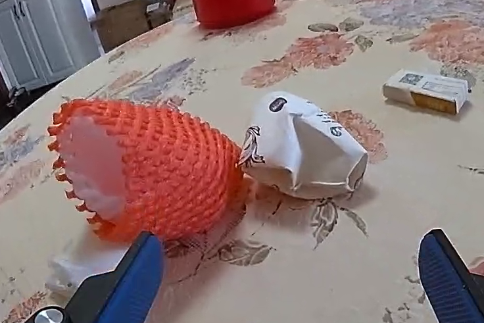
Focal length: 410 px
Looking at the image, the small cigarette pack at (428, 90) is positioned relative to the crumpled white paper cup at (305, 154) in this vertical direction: up.
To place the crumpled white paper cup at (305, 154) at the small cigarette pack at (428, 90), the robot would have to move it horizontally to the right in the image.
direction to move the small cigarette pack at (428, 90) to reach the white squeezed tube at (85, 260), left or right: left
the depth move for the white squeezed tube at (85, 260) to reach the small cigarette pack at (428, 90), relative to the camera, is farther
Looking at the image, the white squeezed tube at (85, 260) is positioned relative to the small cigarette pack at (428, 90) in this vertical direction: down.
